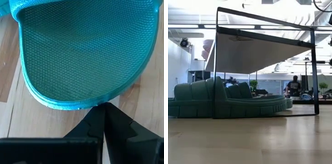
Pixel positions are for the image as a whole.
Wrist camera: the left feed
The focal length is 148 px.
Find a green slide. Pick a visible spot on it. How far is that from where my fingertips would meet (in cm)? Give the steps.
Where the fingertips would meet: pixel (105, 109), depth ≈ 11.0 cm
Green slide: pixel (87, 54), depth ≈ 11.0 cm
Ahead = object depth − fingertip depth = 11.0 − 11.0 = 0.0 cm
Right of the fingertips ≈ -1.4 cm
Down from the fingertips ≈ -4.0 cm
Total distance = √(ahead² + right² + down²) = √(0.0² + (-1.4)² + (-4.0)²) = 4.2 cm
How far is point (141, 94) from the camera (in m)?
0.122
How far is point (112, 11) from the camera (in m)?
0.119
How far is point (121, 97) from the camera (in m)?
0.121
